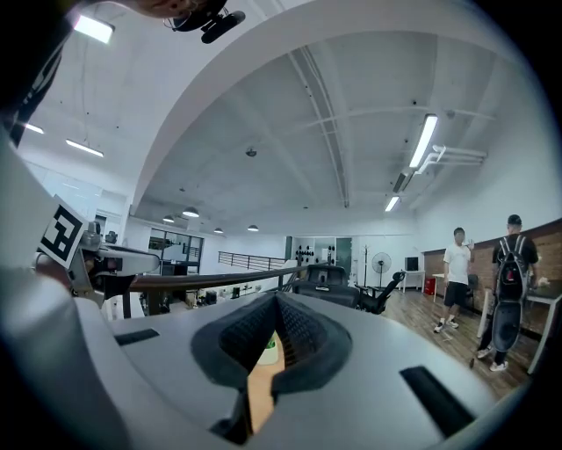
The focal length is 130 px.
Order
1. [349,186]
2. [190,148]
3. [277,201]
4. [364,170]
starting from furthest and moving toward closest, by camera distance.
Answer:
1. [277,201]
2. [349,186]
3. [364,170]
4. [190,148]

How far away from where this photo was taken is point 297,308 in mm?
81

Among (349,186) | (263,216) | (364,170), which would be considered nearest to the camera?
(364,170)

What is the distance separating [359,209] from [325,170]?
262.9 centimetres

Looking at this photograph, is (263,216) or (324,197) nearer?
(324,197)

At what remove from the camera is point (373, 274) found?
4182mm

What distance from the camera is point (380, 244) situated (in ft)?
13.96

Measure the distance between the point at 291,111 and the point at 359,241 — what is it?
4863 millimetres

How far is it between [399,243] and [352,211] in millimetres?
2212

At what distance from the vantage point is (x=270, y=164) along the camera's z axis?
322.4 centimetres

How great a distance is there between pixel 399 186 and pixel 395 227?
2514 millimetres

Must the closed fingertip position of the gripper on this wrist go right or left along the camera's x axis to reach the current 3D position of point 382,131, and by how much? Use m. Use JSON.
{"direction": "right", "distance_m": 1.922}

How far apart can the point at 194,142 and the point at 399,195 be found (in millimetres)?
5274

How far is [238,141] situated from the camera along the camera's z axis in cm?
247.1

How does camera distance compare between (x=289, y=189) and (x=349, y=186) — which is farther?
(x=289, y=189)

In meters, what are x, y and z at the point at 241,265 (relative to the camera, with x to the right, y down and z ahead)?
(-1.786, 1.868, 6.086)

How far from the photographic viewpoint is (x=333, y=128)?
1943 millimetres

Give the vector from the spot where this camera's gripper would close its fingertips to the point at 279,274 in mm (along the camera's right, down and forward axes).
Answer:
(14, 531, 1459)

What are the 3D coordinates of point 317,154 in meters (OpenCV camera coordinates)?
(0.895, -1.702, 2.799)

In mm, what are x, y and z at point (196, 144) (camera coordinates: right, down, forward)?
(-1861, -1854, 2402)

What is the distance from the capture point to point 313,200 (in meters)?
5.11

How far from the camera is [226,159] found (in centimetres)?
299.3

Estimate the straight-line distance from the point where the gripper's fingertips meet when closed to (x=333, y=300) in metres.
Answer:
0.95

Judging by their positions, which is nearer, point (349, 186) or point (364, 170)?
point (364, 170)

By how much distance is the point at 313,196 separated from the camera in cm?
473.8

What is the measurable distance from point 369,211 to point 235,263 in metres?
6.30

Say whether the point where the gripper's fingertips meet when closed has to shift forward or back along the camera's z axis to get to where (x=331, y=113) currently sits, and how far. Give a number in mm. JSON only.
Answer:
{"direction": "forward", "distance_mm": 1533}
